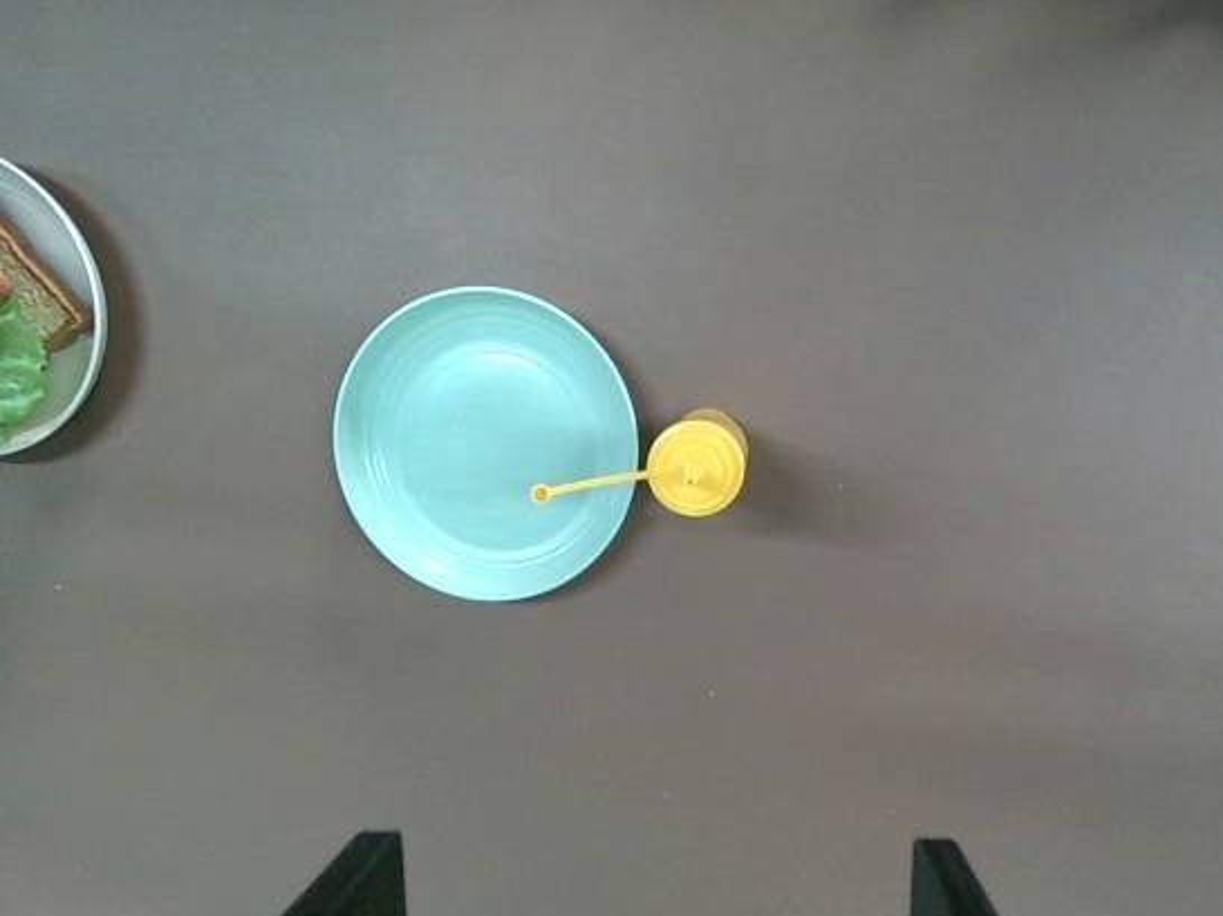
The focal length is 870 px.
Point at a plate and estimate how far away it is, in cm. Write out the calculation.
Position in the image: (480, 393)
Opposite edges: (486, 287), (486, 599)
Size in the image = 599 − 287 = 312 px
True size ≈ 19.8 cm
Depth = focal length × true size ÷ size in the image = 870 × 19.8 ÷ 312 = 55.2 cm
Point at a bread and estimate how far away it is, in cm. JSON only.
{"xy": [57, 314], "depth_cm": 55.9}
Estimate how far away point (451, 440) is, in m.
0.570
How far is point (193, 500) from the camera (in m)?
0.597
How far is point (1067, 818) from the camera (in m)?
0.590
